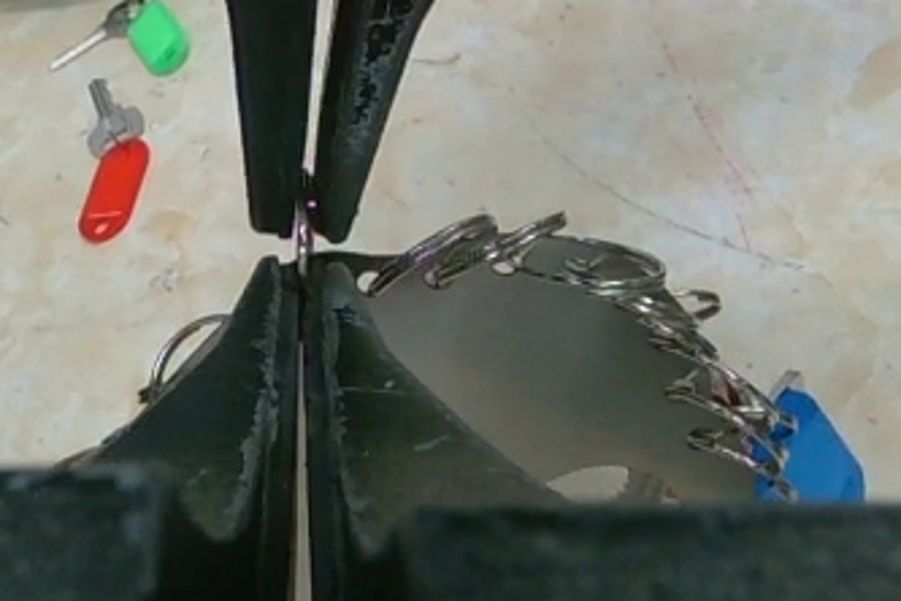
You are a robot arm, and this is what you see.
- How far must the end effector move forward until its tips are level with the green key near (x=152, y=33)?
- 10.0 in
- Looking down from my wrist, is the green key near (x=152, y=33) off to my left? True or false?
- True
